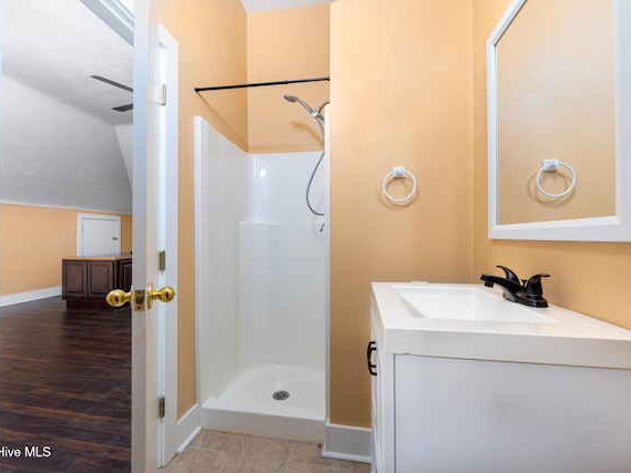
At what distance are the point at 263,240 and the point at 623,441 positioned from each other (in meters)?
2.16

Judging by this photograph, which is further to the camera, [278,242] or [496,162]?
[278,242]

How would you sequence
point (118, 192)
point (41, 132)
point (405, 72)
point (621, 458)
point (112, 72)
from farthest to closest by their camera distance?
1. point (118, 192)
2. point (41, 132)
3. point (112, 72)
4. point (405, 72)
5. point (621, 458)

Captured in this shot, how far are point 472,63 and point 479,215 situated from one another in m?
0.76

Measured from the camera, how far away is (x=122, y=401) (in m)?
1.95

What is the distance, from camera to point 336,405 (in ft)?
4.94

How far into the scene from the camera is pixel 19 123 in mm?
3385

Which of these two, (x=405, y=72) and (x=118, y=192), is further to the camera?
(x=118, y=192)

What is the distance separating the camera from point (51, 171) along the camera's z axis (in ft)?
14.0

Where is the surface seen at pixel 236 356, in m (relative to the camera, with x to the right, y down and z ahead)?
(-0.63, 0.96, 2.22)

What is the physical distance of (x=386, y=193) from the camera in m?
1.46

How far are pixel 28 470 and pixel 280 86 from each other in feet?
9.72

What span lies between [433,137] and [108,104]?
4.37 meters

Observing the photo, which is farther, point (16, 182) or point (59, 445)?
point (16, 182)

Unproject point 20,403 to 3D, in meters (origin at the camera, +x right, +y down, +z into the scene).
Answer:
(-2.04, 1.16, 1.87)

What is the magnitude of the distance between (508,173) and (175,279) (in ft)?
5.29

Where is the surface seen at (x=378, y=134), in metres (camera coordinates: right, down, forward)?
(0.33, -0.53, 1.48)

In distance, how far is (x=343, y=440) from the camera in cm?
148

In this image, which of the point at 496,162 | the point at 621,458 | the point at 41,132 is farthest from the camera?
the point at 41,132

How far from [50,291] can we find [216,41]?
5600 millimetres

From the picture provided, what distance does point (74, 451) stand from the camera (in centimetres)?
150

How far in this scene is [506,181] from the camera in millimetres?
1153

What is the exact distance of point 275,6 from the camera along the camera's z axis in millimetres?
2421
